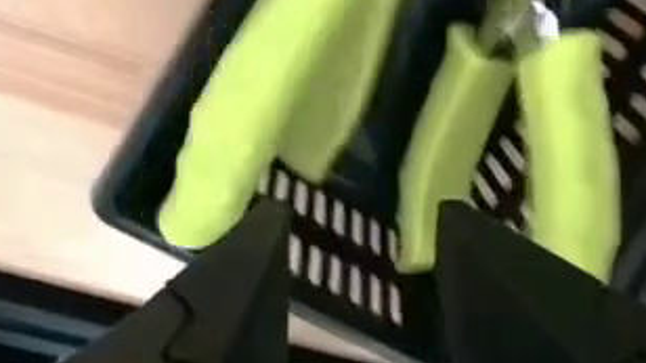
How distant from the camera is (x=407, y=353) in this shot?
202 mm

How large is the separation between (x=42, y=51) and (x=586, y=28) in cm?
15.9

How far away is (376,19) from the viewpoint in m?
0.153

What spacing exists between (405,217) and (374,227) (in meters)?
0.018

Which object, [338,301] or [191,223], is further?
[338,301]

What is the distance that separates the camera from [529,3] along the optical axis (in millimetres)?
158

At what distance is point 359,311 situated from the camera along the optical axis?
0.194m

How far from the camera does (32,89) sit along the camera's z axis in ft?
0.665

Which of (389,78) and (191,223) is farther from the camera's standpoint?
(389,78)

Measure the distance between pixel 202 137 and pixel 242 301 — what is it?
0.081 meters

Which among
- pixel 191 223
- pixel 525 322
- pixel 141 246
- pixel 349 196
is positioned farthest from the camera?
pixel 141 246

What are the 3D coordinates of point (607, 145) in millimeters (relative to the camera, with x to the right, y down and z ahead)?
(64, -8, 154)

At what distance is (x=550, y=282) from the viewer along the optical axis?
0.079m

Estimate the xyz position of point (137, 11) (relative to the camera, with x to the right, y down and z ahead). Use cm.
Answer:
(-5.4, -4.9, 19.2)

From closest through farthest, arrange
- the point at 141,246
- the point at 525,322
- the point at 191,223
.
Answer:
the point at 525,322 < the point at 191,223 < the point at 141,246

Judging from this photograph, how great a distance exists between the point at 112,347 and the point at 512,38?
5.12 inches

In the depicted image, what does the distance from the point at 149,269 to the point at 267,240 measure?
0.527ft

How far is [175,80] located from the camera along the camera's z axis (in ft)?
0.491

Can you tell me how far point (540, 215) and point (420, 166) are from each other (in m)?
0.042

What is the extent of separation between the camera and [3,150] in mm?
213

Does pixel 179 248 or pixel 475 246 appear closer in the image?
pixel 475 246

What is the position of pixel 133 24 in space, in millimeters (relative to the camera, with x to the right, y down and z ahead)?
(-55, -46, 193)

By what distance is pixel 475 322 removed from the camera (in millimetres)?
92
